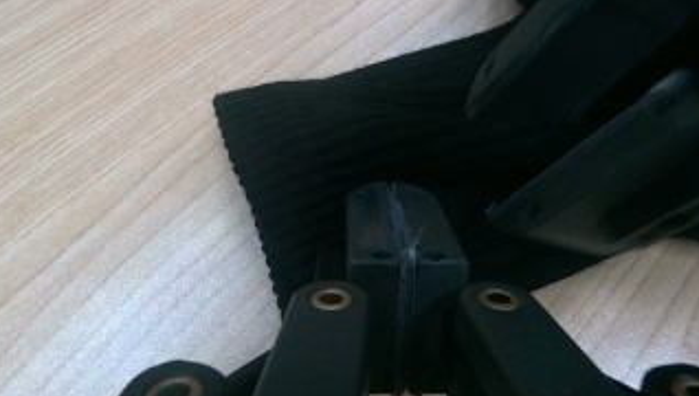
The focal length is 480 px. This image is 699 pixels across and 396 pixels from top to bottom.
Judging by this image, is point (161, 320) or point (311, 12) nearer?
point (161, 320)

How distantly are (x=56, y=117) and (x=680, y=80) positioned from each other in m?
0.15

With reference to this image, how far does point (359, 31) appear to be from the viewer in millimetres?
150

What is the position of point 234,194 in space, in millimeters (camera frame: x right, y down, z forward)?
(-31, -1, 128)

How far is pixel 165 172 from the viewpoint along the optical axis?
132mm

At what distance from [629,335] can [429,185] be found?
0.185ft

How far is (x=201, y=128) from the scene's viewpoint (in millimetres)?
137

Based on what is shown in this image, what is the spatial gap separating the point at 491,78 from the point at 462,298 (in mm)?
50

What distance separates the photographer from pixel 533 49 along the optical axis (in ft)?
0.28

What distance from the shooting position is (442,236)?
0.07m

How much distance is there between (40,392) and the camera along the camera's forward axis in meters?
0.11

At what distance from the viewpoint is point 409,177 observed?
108mm

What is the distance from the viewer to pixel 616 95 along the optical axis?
0.317 ft

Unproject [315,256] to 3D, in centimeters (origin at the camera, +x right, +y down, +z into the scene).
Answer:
(-0.7, 1.2, 10.1)

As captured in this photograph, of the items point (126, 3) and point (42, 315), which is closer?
point (42, 315)

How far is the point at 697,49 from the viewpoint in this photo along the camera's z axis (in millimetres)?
82

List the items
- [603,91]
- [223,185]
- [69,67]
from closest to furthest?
[603,91] → [223,185] → [69,67]

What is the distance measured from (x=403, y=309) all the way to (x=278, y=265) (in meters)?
0.04

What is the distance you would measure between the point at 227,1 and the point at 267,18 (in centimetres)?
1.7

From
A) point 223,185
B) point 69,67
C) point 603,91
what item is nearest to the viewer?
point 603,91

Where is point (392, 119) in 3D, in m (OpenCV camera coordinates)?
(0.010, -0.018, 0.110)

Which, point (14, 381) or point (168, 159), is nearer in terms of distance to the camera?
point (14, 381)
